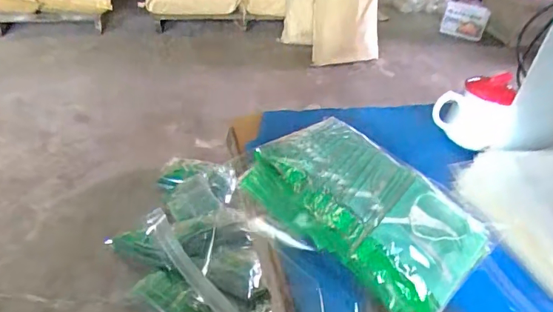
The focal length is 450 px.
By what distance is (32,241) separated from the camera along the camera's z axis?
1.39m

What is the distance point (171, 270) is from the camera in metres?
1.27

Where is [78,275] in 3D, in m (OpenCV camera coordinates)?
(-0.572, 0.346, 1.308)

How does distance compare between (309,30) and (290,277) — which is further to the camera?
(309,30)

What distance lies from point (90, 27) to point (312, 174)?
7.804 ft

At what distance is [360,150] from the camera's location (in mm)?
541

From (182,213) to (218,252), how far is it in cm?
23.7

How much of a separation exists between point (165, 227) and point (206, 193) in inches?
9.11

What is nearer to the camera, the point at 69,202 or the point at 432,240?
the point at 432,240

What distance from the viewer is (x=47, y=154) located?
1607 millimetres

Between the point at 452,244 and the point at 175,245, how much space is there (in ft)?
3.17

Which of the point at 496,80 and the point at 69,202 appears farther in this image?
the point at 69,202

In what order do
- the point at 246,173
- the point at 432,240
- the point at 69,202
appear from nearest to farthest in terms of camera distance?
the point at 432,240
the point at 246,173
the point at 69,202

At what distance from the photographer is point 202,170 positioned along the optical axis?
60.68 inches

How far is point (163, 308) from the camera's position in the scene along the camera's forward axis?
46.55 inches

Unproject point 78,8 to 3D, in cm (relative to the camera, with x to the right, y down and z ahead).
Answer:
(-108.5, -80.8, 249.3)

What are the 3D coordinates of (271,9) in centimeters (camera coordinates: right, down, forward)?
(-2.6, -74.5, 229.2)

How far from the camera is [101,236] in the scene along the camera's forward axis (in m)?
1.39

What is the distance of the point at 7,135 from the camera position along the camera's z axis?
183.8cm

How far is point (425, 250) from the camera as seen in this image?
0.46 meters

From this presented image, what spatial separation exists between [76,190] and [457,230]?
55.98 inches

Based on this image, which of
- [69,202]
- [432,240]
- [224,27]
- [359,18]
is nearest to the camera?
[432,240]

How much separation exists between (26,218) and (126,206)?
309 millimetres
